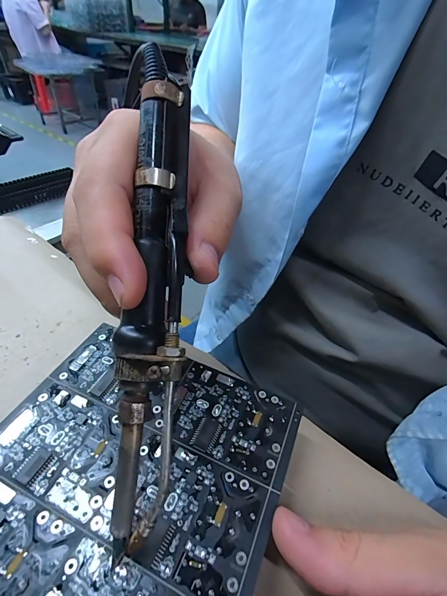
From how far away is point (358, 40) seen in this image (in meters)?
0.174

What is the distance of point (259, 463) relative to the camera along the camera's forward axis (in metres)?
0.150

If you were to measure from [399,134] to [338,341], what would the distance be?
0.492 ft

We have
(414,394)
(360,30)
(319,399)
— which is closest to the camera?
(360,30)

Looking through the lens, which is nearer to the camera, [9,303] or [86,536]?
[86,536]

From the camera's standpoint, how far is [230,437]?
0.518 ft

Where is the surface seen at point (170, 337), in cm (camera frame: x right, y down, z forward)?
(-2.0, 1.5, 12.0)

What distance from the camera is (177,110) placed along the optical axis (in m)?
0.133

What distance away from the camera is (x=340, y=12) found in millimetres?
169

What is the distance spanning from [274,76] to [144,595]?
0.288m

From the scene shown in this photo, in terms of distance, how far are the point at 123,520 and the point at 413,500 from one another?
0.155 m

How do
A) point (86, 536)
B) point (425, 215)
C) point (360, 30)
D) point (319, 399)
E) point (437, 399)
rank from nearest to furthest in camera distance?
1. point (86, 536)
2. point (360, 30)
3. point (425, 215)
4. point (437, 399)
5. point (319, 399)

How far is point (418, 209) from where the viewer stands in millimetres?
201

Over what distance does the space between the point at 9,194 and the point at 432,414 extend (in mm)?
1282

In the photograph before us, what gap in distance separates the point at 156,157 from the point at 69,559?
16.2cm

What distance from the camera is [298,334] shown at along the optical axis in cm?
28.5

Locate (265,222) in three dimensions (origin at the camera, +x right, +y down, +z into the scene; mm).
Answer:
(35, -64, 261)

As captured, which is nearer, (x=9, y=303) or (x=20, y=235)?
(x=9, y=303)

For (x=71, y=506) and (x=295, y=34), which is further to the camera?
(x=295, y=34)

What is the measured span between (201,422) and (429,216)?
0.611 feet

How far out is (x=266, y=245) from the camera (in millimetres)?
270

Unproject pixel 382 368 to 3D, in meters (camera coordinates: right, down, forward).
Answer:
(0.123, 0.054, 0.241)

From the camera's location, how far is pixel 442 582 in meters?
0.108
